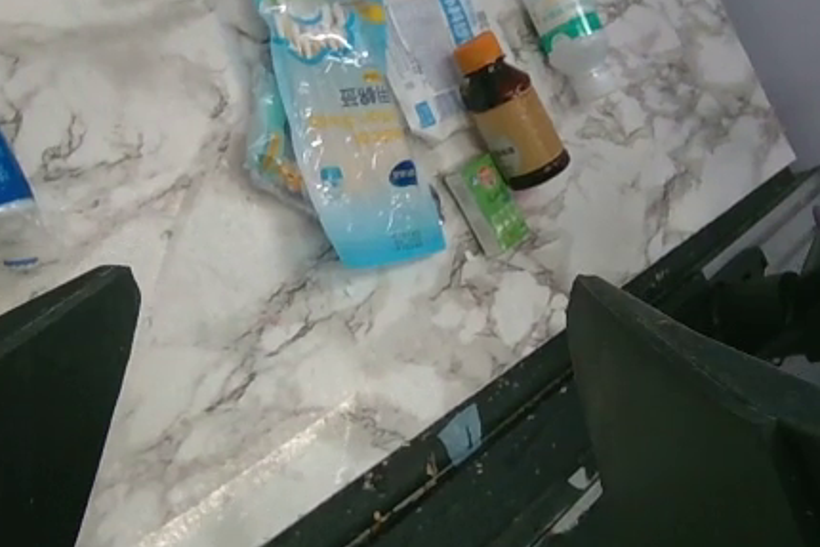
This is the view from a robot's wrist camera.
(1) With only rightward moves allowed in the camera's view, which of the white bottle near (x=557, y=2) or the blue packet near (x=380, y=220) should be moved to close the gap between them?
Solution: the blue packet
(2) Hand placement for shoving the brown bottle near (x=515, y=126) toward the gripper: left or right side of it, from the camera's view?
Solution: right
(3) To reach the white bottle near (x=557, y=2) starting at the blue packet near (x=380, y=220), which would be the wrong way to move in the image, right or left?
Solution: left
(4) If the gripper must move toward the orange cap near (x=481, y=50), should it shift left or right in this view?
Solution: right
